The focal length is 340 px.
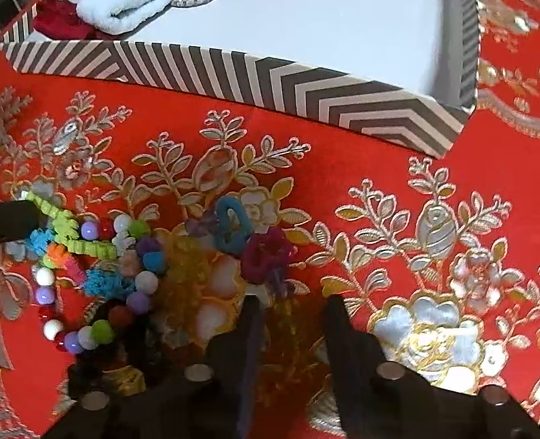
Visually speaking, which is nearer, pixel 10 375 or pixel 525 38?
pixel 10 375

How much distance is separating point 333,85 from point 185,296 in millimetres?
104

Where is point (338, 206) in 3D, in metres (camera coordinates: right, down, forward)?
(0.029, -0.005, 0.144)

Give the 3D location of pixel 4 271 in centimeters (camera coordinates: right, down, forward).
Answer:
(-14.6, 2.8, 14.5)

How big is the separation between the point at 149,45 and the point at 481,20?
24.0 centimetres

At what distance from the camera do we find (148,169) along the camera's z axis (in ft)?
0.526

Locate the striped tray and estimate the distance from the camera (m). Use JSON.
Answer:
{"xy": [227, 75], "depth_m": 0.149}

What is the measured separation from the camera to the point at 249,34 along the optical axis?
19.2cm

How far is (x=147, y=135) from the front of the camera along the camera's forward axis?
16.9 cm

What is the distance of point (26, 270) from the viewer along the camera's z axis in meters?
0.145

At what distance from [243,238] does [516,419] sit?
116mm

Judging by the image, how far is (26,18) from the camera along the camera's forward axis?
19.7cm

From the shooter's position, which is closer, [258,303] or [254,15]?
[258,303]

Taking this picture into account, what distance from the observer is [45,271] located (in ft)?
0.448

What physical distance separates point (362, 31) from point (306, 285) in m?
0.160

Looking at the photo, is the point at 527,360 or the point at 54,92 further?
the point at 54,92

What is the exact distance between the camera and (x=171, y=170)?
0.159 metres

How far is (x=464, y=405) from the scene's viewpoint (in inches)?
2.51
